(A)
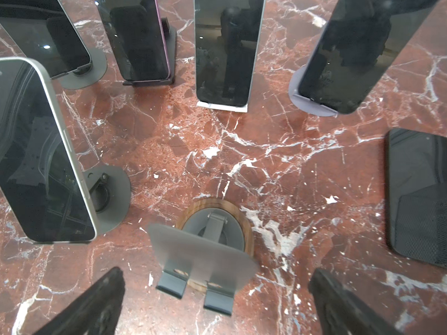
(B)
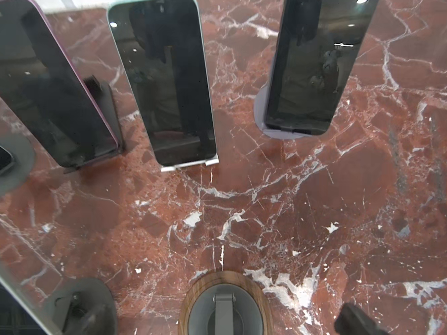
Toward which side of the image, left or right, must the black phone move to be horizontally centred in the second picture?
right
